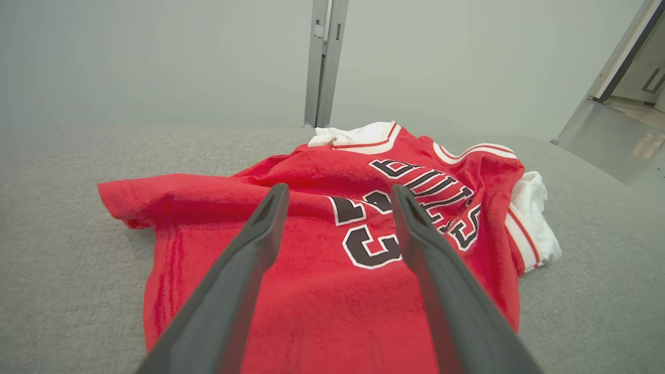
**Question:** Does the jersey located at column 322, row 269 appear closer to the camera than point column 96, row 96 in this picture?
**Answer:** Yes.

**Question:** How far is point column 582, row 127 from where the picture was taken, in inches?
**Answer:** 85.9 inches.

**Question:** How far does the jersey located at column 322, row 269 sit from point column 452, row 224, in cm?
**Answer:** 12.8 centimeters.

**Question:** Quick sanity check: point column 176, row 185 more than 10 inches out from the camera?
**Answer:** No.

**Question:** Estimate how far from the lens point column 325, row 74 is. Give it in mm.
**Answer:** 664 millimeters.

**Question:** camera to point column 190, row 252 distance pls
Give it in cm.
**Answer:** 17.9 centimeters.

